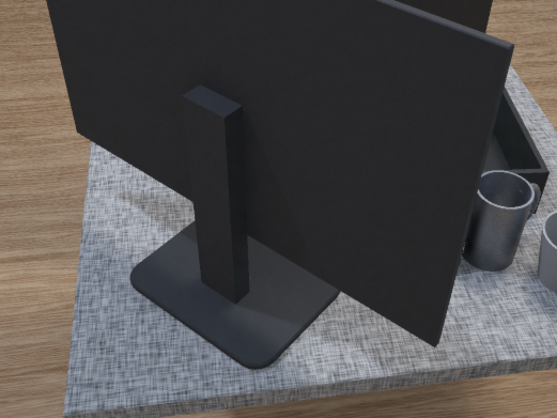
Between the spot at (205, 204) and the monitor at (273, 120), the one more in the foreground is the monitor at (273, 120).
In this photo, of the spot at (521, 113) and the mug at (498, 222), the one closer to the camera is the mug at (498, 222).
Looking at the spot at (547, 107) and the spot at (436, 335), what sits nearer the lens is the spot at (436, 335).
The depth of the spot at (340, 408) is 1475 mm.
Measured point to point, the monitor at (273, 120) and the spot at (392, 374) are 322 mm apart.
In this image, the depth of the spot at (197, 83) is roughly 704 mm.
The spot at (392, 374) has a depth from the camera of 788 mm.
